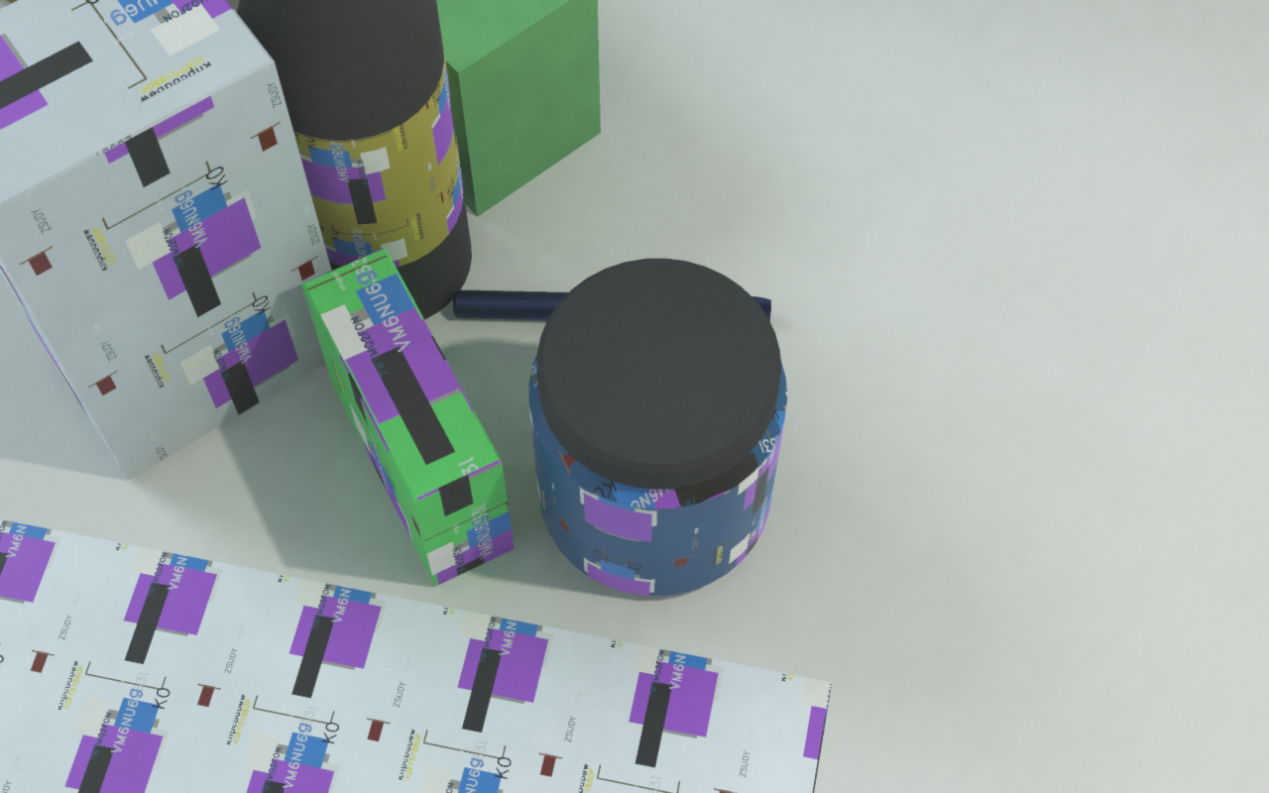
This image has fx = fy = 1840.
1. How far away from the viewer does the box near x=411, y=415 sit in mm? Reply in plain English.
That's 565 mm.
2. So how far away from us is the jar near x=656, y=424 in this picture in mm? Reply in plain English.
I'd estimate 534 mm.
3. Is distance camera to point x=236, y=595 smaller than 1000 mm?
Yes.
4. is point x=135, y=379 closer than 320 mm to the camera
No.
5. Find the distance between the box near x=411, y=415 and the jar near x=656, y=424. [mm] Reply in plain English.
About 81 mm apart.
